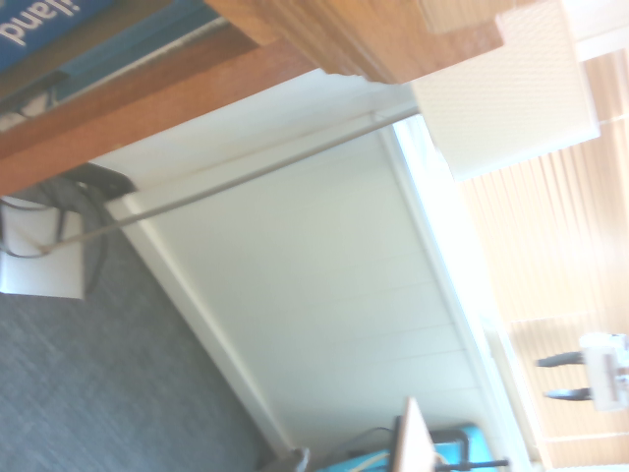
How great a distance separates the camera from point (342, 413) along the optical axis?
71.92 inches

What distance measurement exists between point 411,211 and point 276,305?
0.476 meters

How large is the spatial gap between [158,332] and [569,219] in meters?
1.069

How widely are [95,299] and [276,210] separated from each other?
48.3 centimetres

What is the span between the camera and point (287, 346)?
5.617ft

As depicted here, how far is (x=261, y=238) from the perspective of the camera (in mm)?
1519

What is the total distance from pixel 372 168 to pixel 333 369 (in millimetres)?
666

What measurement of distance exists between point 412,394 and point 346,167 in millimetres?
750

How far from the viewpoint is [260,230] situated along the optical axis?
1506mm

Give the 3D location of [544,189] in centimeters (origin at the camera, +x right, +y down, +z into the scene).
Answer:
(50.8, -9.1, 133.2)

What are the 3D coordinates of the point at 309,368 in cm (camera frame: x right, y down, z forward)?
(-2.0, 40.4, 174.5)

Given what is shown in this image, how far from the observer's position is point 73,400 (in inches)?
51.98

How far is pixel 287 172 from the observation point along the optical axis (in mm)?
1403

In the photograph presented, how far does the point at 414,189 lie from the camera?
136.2cm

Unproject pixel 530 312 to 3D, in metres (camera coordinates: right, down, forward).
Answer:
(0.545, 0.209, 1.527)

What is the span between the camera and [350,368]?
5.638ft

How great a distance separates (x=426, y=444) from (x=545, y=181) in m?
0.633

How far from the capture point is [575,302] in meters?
1.483
